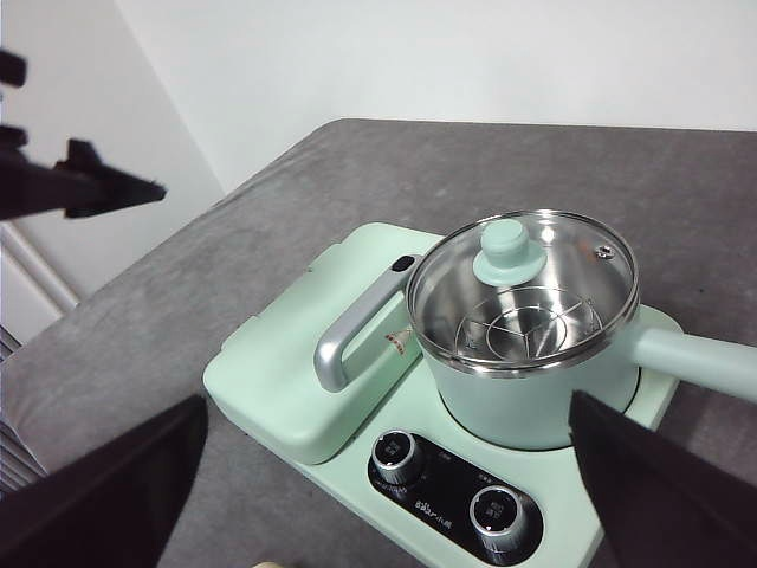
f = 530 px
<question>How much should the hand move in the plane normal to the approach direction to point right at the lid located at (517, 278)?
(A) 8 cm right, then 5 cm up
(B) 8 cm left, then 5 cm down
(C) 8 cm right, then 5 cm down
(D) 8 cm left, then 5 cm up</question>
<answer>C</answer>
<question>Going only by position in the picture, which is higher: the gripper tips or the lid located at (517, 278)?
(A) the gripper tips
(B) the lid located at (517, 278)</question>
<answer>B</answer>
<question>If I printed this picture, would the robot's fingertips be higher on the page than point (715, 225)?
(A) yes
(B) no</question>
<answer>B</answer>
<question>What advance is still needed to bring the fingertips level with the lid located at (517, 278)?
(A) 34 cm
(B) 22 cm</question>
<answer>B</answer>
